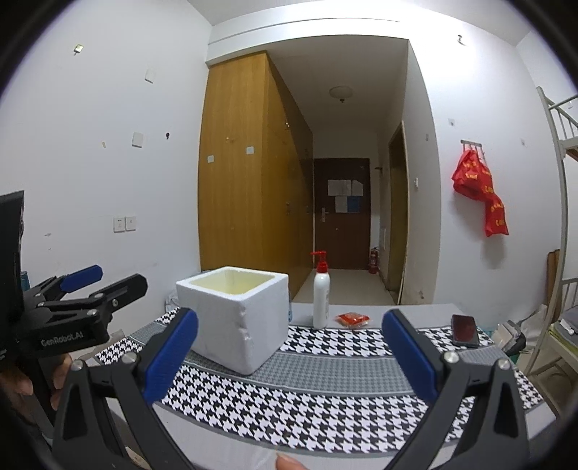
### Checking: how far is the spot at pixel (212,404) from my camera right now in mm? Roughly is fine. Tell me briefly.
277 millimeters or so.

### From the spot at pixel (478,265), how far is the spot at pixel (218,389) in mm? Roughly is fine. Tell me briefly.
Close to 1689 millimeters.

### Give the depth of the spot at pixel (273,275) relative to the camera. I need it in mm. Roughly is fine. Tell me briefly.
The spot at pixel (273,275) sits about 484 millimeters away.

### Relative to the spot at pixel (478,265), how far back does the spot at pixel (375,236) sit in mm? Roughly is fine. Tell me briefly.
Something like 2676 millimeters.

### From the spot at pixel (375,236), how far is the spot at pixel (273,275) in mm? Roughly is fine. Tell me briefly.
My estimate is 3709 millimeters.

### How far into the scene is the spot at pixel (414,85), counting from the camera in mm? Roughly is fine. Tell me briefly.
The depth is 1249 millimeters.

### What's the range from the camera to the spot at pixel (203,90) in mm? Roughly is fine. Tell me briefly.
Somewhere near 1557 millimeters.

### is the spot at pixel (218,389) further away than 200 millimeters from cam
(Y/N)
Y

